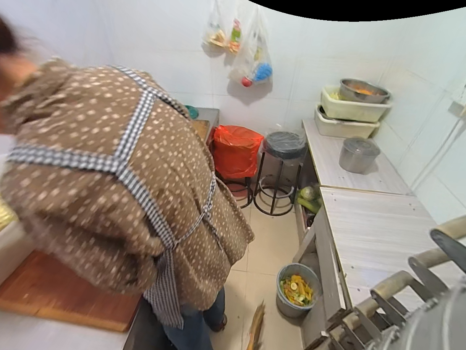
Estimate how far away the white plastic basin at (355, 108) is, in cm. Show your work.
Endpoints: (321, 91), (386, 111)
Real size ≈ 47.7 cm
Size in pixels = sqrt((386 - 321)^2 + (111 - 91)^2) = 68 px
Focal length ≈ 210 px
Distance from the camera = focal length * real size / size in pixels = 210 * 47.7 / 68 = 147.3 cm
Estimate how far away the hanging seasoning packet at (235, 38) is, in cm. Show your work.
Endpoints: (239, 20), (232, 52)
Real size ≈ 21.8 cm
Size in pixels = sqrt((239 - 232)^2 + (52 - 20)^2) = 33 px
Distance from the camera = focal length * real size / size in pixels = 210 * 21.8 / 33 = 138.7 cm
